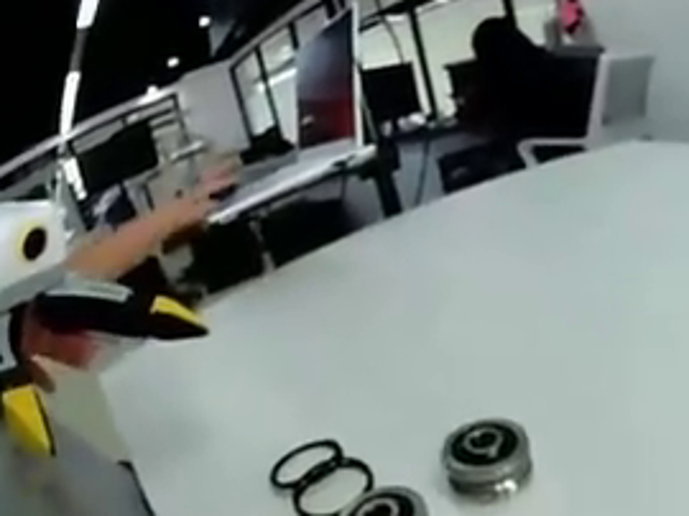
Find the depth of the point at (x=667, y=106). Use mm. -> 2100 mm
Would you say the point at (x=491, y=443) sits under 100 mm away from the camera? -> No
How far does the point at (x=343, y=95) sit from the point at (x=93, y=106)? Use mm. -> 5120 mm
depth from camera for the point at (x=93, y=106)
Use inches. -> 197.0 in
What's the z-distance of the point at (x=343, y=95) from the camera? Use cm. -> 83.4 cm
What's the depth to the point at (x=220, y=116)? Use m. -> 5.614 m
